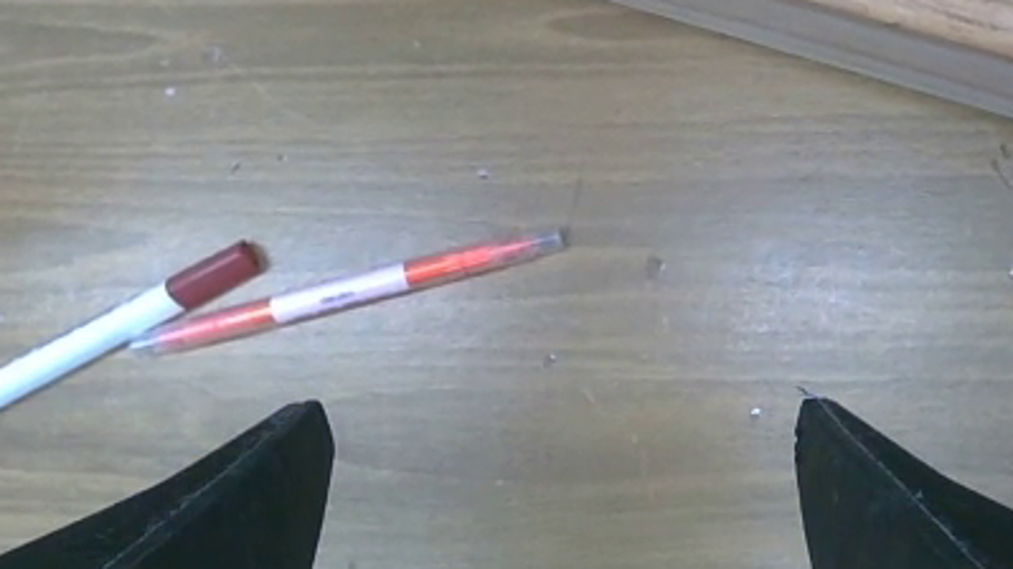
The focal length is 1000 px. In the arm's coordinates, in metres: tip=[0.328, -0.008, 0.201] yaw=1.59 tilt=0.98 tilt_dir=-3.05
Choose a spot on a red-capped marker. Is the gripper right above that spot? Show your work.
Red-capped marker: pixel (239, 262)
Spot straight below the gripper: (640, 412)
Error right in the picture ~ -0.138 m
Error up in the picture ~ 0.053 m
Picture right, in the arm's axes = (cos(yaw), sin(yaw)) = (cos(1.59), sin(1.59)) = (-0.019, 1.000)
Picture up, in the arm's axes = (-sin(yaw), cos(yaw)) = (-1.000, -0.019)
Move = error right * picture right + error up * picture up = -0.138 * (-0.019, 1.000) + 0.053 * (-1.000, -0.019) = (-0.050, -0.139) m
Goal = tip + move = (0.328, -0.008) + (-0.050, -0.139) = (0.278, -0.147) m
Distance to move = sqrt((-0.050)**2 + (-0.139)**2) = 0.148 m
Lined up (within 0.02 m)? 0.148 >= 0.02, so no
